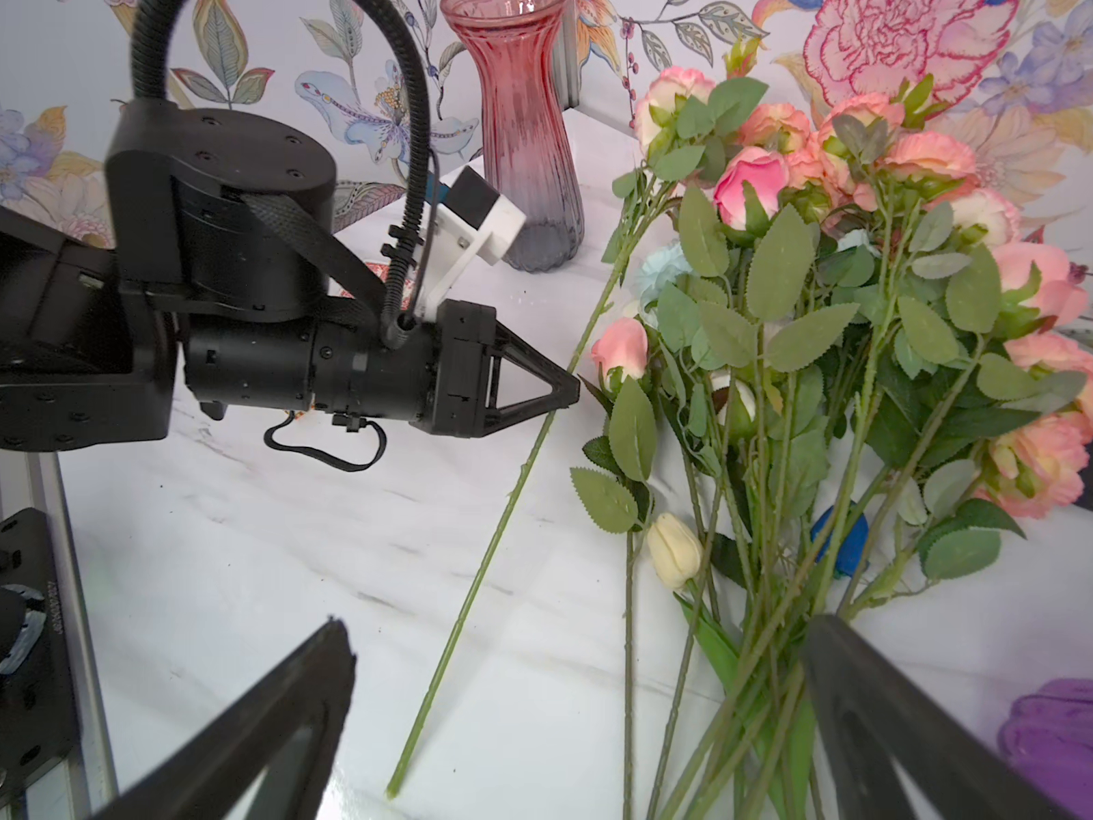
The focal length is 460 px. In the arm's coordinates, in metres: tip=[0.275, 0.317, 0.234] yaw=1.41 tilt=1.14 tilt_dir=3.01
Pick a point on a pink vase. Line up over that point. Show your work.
Pink vase: at (505, 32)
Going straight down, the gripper lands at: (602, 740)
Error right in the image ≈ -0.053 m
Error up in the image ≈ 0.384 m
Image right, in the arm's axes = (cos(yaw), sin(yaw)) = (cos(1.41), sin(1.41)) = (0.160, 0.987)
Image up, in the arm's axes = (-sin(yaw), cos(yaw)) = (-0.987, 0.160)
Move = error right × image right + error up × image up = -0.053 × (0.160, 0.987) + 0.384 × (-0.987, 0.160) = (-0.387, 0.009) m
New position = tip + move = (0.275, 0.317) + (-0.387, 0.009) = (-0.112, 0.326) m
Distance to move = √((-0.387)² + 0.009²) = 0.387 m
Lined up to begin with (within 0.02 m)? 0.387 ≥ 0.02, so no
